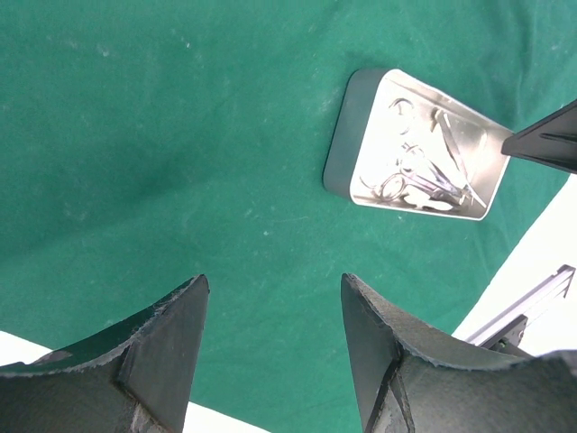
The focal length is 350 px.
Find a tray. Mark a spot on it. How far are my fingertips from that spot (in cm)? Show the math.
Where the fingertips would meet: pixel (274, 277), depth ≈ 14.8 cm
Tray: pixel (347, 135), depth ≈ 23.0 cm
Ahead = object depth − fingertip depth = 23.0 − 14.8 = 8.2 cm
Right of the fingertips ≈ 4.3 cm
Down from the fingertips ≈ -7.9 cm
Distance = √(ahead² + right² + down²) = √(8.2² + 4.3² + (-7.9)²) = 12.2 cm
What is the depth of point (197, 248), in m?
0.210
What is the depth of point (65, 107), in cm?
14.9
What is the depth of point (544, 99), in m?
0.391
